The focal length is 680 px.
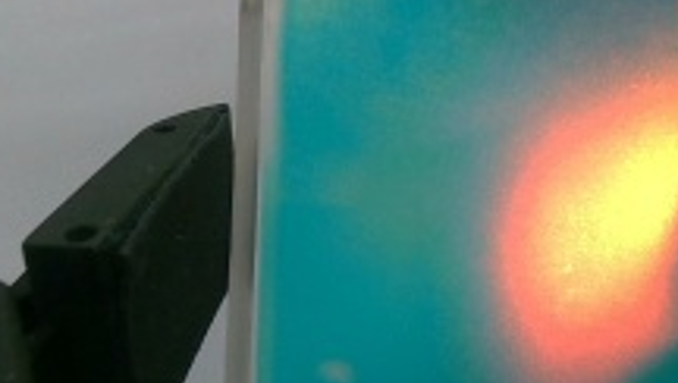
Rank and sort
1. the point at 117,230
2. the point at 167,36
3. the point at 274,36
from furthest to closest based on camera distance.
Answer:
the point at 167,36 → the point at 274,36 → the point at 117,230

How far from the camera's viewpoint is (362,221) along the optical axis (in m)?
0.086

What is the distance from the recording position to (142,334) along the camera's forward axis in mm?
72

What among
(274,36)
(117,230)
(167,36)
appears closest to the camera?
(117,230)

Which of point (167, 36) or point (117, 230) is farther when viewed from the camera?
point (167, 36)

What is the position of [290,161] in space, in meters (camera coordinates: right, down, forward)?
(-0.006, -0.004, 0.088)

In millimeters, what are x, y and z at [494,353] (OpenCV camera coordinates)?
(19, 19, 81)

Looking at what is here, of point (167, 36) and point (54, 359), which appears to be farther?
point (167, 36)

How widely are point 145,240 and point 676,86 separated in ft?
0.215

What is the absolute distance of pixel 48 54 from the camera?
28.0cm

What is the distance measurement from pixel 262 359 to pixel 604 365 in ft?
0.133

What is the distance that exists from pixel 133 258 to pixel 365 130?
3.3 centimetres

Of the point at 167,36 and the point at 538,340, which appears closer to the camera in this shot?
the point at 538,340

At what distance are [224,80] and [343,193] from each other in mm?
202

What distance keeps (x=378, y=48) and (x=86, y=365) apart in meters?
0.050

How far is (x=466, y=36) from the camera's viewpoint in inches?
3.46

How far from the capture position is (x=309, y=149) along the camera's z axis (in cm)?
8.8

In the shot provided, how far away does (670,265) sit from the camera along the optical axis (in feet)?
0.260

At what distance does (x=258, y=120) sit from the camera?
90 millimetres

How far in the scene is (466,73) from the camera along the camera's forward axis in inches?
3.42

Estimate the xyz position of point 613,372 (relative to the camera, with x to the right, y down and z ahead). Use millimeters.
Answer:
(32, 21, 78)

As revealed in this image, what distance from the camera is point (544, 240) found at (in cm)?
8.2

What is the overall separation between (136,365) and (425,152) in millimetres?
40
